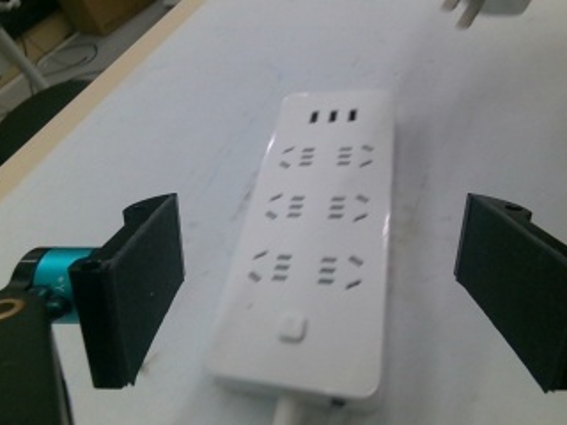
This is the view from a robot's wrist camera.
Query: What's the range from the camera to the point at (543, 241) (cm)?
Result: 7.7 cm
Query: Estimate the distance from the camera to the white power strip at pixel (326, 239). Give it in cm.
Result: 21.7 cm
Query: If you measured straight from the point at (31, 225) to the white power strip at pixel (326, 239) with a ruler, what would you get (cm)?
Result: 26.8 cm
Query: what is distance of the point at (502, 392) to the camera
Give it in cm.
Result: 17.7 cm
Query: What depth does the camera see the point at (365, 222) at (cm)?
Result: 21.9 cm
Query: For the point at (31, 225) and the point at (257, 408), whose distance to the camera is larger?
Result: the point at (31, 225)
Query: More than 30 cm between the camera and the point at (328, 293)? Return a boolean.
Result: false
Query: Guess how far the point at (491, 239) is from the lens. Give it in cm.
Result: 9.3 cm
